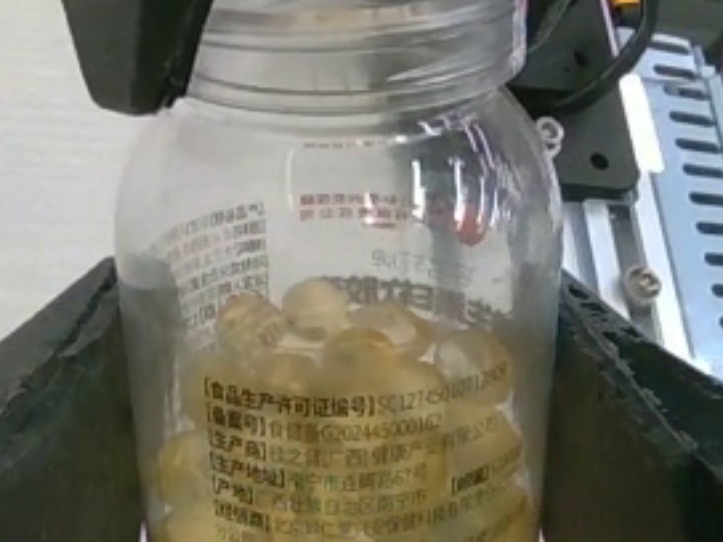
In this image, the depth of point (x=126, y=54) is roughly 8.9 centimeters.
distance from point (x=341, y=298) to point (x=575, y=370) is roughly 2.9 centimeters
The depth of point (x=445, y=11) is 9.0 centimeters.
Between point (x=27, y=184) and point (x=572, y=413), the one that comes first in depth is point (x=572, y=413).
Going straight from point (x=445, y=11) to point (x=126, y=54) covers 2.8 centimeters.
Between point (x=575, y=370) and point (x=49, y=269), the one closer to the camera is point (x=575, y=370).
